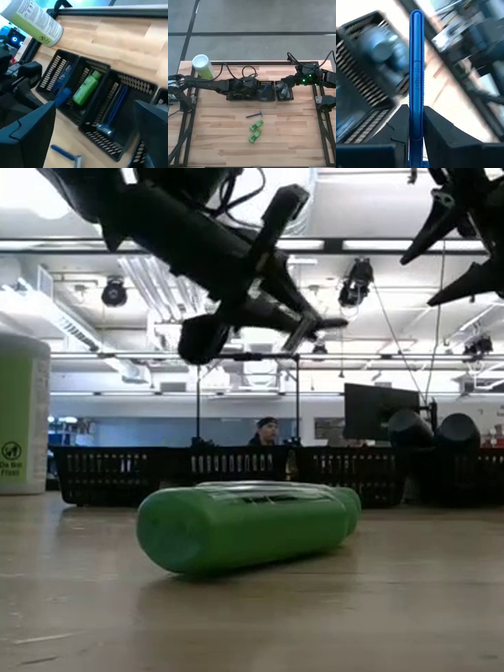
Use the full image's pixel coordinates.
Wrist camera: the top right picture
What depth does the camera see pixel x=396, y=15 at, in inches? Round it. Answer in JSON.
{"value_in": 18}
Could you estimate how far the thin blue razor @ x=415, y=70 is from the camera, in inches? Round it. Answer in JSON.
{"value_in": 4}
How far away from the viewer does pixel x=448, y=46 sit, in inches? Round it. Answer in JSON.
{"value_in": 19}
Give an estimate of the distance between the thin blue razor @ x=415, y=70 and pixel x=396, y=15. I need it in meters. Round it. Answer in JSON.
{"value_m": 0.42}
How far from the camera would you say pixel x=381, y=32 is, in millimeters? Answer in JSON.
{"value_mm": 242}
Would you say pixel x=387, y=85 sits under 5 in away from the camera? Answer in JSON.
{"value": false}
